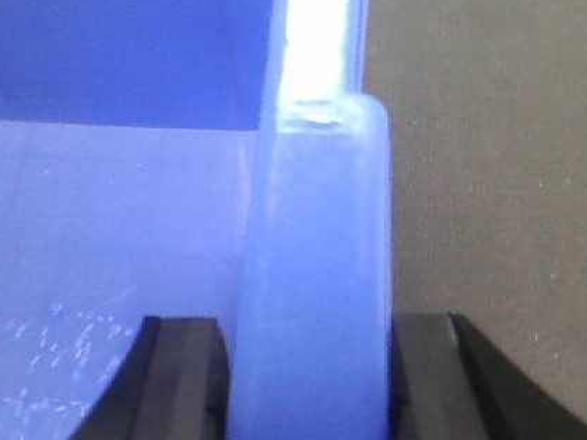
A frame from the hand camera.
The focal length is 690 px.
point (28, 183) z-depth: 317 mm.
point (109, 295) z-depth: 291 mm.
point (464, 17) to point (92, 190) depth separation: 327 mm.
